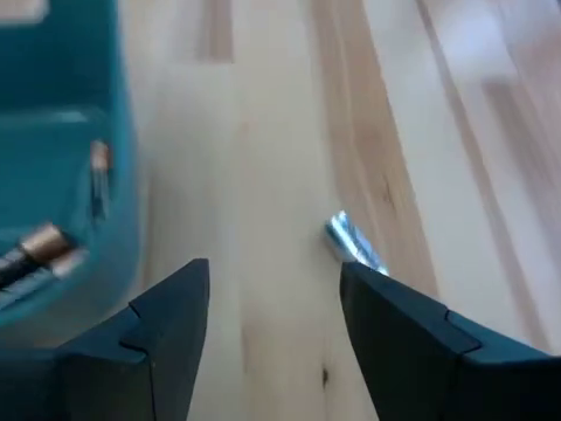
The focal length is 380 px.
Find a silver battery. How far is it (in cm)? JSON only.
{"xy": [350, 244], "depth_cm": 17.2}
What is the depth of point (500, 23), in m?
0.247
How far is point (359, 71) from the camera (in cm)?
22.6
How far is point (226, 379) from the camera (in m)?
0.152
